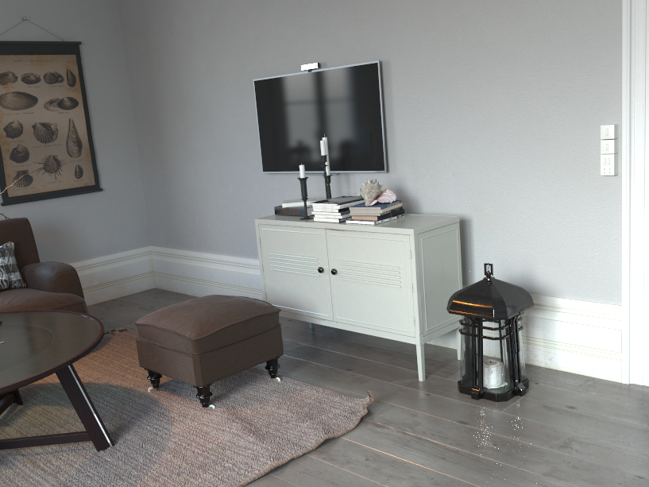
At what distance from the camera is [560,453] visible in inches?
104

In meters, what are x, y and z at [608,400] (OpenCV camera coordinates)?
(1.23, 0.68, 3.05)

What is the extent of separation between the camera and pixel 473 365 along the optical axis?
3.17 metres

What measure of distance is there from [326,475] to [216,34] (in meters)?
3.27

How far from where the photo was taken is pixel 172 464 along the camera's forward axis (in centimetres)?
277

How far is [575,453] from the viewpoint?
8.61 feet

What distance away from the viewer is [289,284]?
398 cm

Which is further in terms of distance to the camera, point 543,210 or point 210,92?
point 210,92

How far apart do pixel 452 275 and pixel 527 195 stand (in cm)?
53

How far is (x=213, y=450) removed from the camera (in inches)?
113

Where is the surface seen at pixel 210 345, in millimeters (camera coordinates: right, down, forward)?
(-520, 465, 3204)

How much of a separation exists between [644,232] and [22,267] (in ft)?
12.0

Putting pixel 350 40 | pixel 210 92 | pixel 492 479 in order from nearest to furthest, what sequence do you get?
pixel 492 479, pixel 350 40, pixel 210 92

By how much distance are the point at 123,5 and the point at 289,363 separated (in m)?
3.34

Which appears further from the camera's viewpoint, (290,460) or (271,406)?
(271,406)

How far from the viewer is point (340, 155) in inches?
164

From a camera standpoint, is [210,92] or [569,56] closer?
[569,56]

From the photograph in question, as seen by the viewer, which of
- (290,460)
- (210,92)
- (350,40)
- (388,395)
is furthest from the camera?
(210,92)

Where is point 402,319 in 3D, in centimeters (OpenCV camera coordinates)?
(38, 37, 344)

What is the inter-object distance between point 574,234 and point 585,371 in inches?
25.6

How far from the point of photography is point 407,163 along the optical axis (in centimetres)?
389

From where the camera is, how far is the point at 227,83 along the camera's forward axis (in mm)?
4838

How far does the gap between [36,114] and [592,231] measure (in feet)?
12.9
